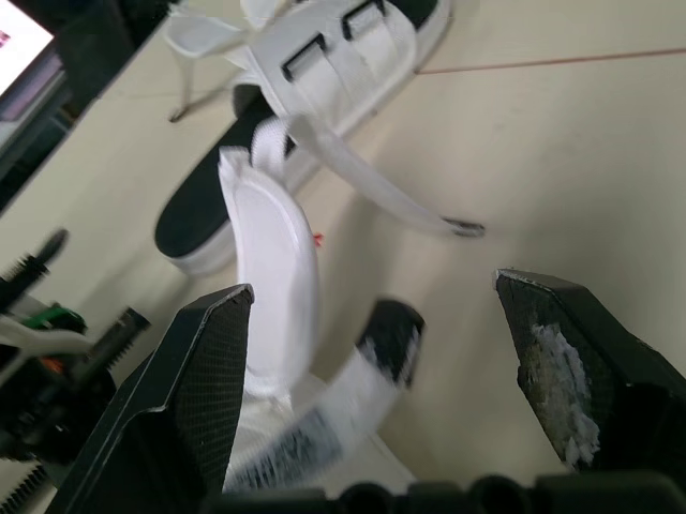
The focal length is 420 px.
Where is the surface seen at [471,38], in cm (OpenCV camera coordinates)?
(8.3, -14.4, 26.5)

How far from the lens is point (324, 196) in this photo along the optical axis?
9.94 inches

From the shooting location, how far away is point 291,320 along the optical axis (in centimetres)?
12.9

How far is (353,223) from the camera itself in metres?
0.228

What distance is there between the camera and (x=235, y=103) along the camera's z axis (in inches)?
11.93

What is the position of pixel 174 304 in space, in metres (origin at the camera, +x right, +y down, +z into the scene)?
(-0.109, 0.027, 0.271)

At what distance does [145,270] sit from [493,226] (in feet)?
0.812

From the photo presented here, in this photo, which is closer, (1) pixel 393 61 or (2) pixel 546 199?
(2) pixel 546 199

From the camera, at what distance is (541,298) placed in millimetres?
79

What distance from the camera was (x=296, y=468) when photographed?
9.7 centimetres

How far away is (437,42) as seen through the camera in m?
0.279

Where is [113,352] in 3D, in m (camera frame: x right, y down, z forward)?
(-0.114, 0.045, 0.208)

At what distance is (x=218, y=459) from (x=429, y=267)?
0.134 metres

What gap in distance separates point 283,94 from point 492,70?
123 mm

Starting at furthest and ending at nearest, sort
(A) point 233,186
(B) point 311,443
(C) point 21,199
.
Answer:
1. (C) point 21,199
2. (A) point 233,186
3. (B) point 311,443

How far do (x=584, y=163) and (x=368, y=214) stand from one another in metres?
0.104

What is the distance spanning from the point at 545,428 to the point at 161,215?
0.940ft

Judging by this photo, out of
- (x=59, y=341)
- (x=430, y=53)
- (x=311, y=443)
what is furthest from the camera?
(x=430, y=53)

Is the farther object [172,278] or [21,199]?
[21,199]

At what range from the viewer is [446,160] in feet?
0.717

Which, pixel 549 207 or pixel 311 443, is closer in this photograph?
pixel 311 443

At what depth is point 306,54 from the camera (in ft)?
0.823

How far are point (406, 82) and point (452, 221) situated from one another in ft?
0.412
